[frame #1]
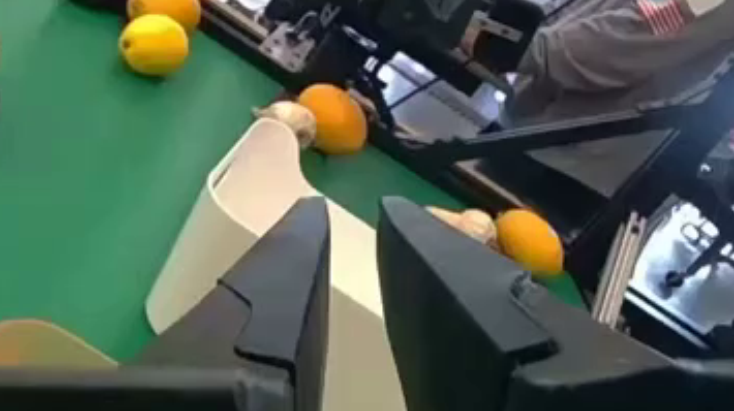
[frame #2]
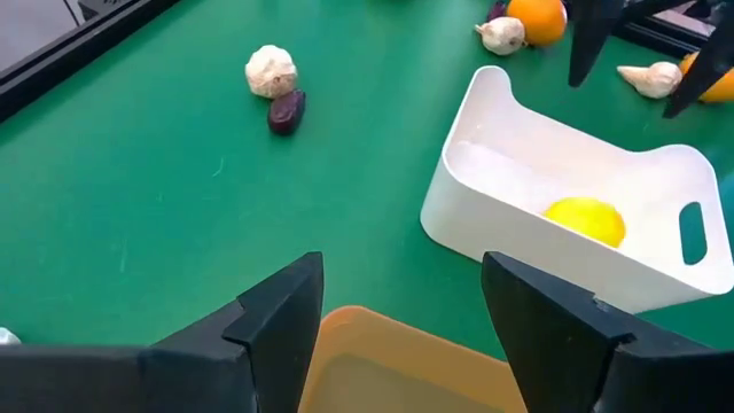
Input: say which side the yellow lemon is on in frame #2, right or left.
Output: right
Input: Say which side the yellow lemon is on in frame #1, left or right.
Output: left
